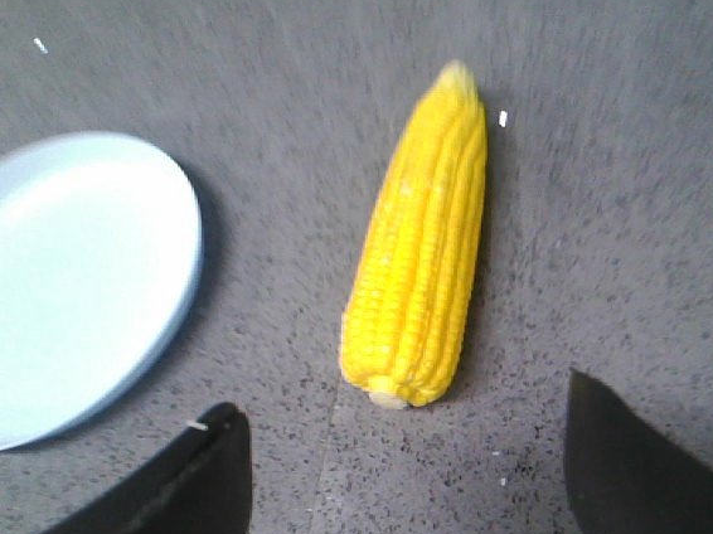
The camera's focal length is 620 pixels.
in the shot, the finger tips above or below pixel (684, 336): below
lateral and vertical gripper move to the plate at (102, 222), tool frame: 17.3 centimeters to the left and 2.6 centimeters down
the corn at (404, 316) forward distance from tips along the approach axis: 12.0 centimeters
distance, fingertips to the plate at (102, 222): 29.8 centimeters
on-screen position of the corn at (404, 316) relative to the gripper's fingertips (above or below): above
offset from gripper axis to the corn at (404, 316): 0.2 centimeters to the left and 2.8 centimeters down
